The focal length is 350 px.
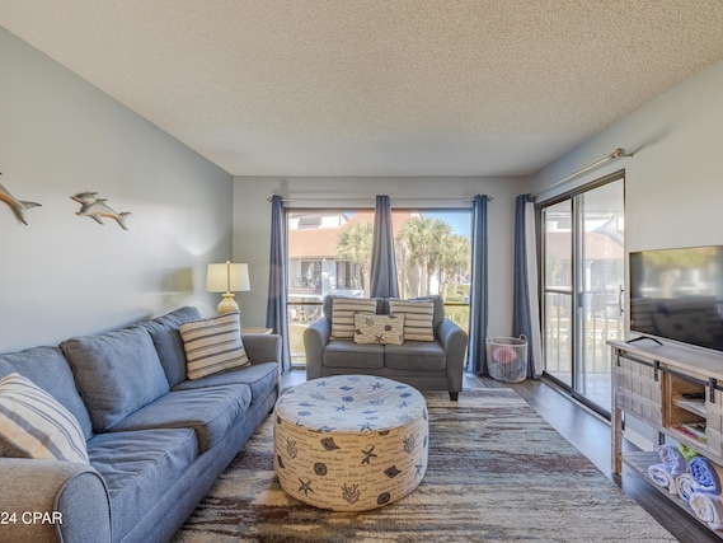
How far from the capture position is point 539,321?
13.2 ft

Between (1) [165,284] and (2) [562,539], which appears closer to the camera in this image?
(2) [562,539]

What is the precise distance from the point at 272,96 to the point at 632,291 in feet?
9.06

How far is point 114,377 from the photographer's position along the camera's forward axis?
194cm

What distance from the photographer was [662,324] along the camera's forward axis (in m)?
1.97

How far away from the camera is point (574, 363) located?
10.9 feet

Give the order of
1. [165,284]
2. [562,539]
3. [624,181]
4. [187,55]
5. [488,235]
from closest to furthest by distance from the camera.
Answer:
[562,539] < [187,55] < [624,181] < [165,284] < [488,235]

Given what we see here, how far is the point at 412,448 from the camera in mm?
1910

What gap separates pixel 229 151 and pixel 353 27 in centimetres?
231

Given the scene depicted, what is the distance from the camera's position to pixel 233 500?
1926mm

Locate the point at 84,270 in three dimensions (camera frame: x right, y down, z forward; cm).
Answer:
(-174, -1, 227)

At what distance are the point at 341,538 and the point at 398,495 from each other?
38 cm

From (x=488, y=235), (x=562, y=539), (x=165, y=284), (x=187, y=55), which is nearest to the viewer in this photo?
(x=562, y=539)

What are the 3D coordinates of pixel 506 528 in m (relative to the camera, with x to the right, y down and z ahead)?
(0.72, 1.27, 1.68)

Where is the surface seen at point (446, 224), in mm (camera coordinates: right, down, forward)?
(1116, -612, 4451)

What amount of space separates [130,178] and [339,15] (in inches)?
79.3

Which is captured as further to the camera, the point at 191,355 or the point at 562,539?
the point at 191,355

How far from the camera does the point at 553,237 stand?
12.5 ft

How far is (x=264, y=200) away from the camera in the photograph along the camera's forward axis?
178 inches

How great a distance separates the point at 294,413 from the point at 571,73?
102 inches

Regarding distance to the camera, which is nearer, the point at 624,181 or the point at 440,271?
the point at 624,181

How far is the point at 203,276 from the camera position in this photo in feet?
12.4

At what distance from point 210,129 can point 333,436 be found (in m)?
2.64
